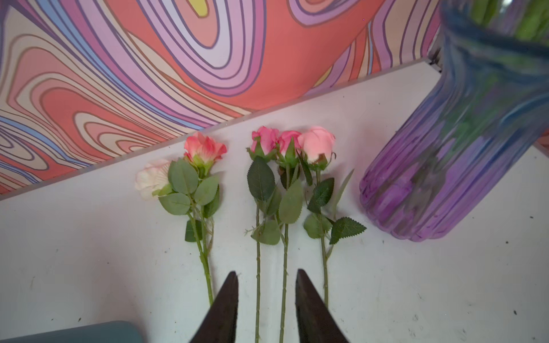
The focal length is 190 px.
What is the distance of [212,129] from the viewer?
1.471ft

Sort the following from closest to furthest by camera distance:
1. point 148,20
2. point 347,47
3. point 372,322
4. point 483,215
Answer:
point 372,322 → point 483,215 → point 148,20 → point 347,47

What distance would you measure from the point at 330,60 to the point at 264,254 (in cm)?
37.2

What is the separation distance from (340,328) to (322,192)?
0.15 metres

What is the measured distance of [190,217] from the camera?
30.8cm

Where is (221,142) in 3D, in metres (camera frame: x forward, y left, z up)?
(0.402, 0.088, 0.055)

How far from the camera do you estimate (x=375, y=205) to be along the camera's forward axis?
238 millimetres

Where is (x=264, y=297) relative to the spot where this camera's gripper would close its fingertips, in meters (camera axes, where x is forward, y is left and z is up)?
(0.149, -0.002, -0.099)

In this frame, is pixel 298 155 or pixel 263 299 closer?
pixel 263 299

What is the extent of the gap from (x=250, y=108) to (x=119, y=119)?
0.28 meters

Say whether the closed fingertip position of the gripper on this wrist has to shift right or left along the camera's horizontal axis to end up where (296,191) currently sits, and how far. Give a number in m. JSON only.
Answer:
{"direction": "right", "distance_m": 0.045}

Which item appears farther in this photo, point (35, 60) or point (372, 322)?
point (35, 60)

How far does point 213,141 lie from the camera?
1.164 ft

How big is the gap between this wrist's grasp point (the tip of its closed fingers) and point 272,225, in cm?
17.1

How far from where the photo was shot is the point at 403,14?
35.4cm

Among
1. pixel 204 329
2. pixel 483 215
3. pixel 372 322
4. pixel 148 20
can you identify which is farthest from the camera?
pixel 148 20

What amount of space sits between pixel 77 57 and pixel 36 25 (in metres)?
0.05

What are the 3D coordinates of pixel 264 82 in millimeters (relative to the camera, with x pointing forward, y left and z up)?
(405, -2, 175)

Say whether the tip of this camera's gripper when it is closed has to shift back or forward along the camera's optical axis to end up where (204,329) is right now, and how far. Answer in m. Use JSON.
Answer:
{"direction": "back", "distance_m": 0.032}

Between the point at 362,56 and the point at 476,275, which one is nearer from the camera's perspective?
the point at 476,275

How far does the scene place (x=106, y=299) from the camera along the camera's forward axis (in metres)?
0.28

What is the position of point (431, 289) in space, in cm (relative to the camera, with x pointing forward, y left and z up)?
(21.4, -18.8, -12.4)

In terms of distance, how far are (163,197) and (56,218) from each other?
27.1 centimetres

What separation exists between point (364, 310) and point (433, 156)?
171 millimetres

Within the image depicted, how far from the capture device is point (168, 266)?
0.29m

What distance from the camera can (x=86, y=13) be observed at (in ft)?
0.91

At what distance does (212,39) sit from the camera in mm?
332
